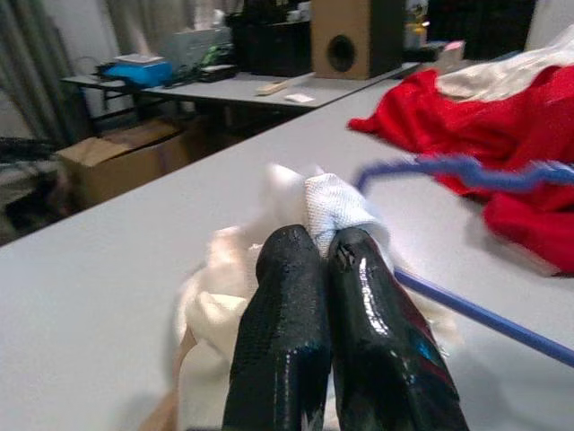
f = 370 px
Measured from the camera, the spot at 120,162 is 1.10 m away.
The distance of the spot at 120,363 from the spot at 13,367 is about 0.09 m.
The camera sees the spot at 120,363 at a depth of 0.30 m.
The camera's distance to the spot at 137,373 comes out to 0.29 m.
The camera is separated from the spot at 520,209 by 0.38 m.
